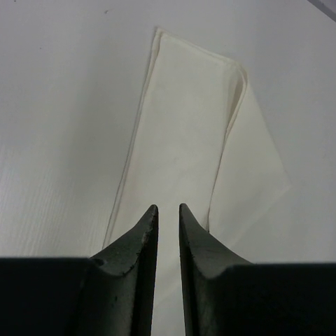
Estimate depth: the spot at pixel <153, 104>. [centimeters] Roughly is fine. Say it as you would aloud.
thirty-nine centimetres

Could you estimate how far the napkin located at <186, 126> is from the camera? [centimeters] Roughly is fine. Say it as you would aloud.
forty-one centimetres

Give me the depth of the spot at pixel <19, 251>. [centimeters] Roughly is fine. Say it as you would aloud.
thirty-two centimetres

Which sits further from the lens, the spot at pixel <96, 194> or the spot at pixel <197, 209>?
the spot at pixel <197, 209>

What distance separates the spot at pixel <65, 247> from the camera? [centimeters] Roughly is fine. Say it as you would aloud.
thirty-four centimetres

For this image, is the spot at pixel <157, 40> less than 80 centimetres away from the camera?
yep

What is the true 3D distance from the spot at pixel <153, 104> to the spot at pixel <96, 194>? [centimeters] Roughly is fine. Say it as you would aloud.
fifteen centimetres

